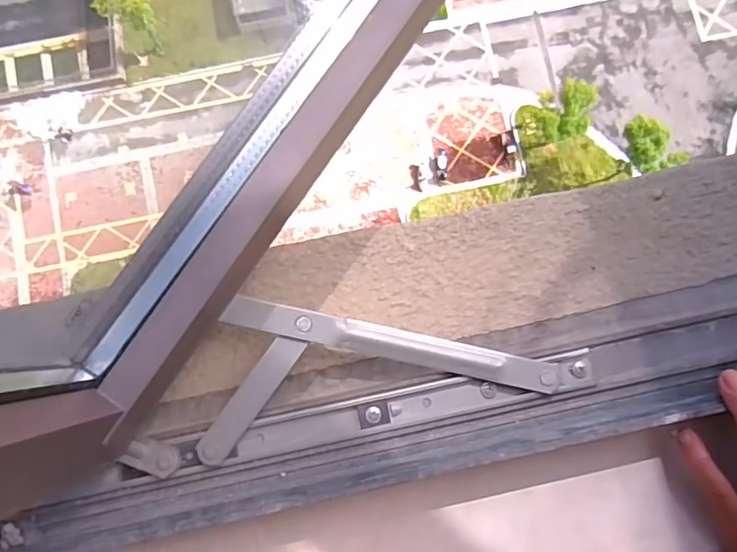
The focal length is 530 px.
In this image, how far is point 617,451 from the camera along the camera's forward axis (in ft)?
1.082

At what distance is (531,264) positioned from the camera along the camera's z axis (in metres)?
0.347

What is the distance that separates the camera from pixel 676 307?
0.337 metres

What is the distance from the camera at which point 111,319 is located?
0.268 metres

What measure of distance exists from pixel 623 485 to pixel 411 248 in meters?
0.197

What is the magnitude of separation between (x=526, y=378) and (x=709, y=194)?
18.3 cm

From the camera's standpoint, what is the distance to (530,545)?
0.325 m

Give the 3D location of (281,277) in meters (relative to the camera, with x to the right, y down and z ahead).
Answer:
(-0.057, 0.001, 0.349)

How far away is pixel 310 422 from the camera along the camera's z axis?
31.1 cm

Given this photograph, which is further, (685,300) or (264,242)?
(685,300)

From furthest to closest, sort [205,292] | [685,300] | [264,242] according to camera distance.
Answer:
1. [685,300]
2. [264,242]
3. [205,292]

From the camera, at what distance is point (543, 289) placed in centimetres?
34.4

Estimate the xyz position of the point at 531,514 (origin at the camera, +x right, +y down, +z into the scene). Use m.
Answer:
(0.100, 0.146, 0.327)

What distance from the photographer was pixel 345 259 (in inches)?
13.84

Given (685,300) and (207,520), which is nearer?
(207,520)

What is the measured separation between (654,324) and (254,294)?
0.813ft

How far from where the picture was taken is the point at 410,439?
12.30 inches

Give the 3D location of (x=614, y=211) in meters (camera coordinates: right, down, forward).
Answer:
(0.164, -0.043, 0.355)

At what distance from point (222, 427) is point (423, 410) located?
11.6 centimetres

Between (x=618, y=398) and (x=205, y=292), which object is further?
(x=618, y=398)

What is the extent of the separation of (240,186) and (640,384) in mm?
258

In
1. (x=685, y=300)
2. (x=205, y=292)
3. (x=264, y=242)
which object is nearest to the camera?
(x=205, y=292)

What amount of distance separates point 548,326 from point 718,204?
0.143m
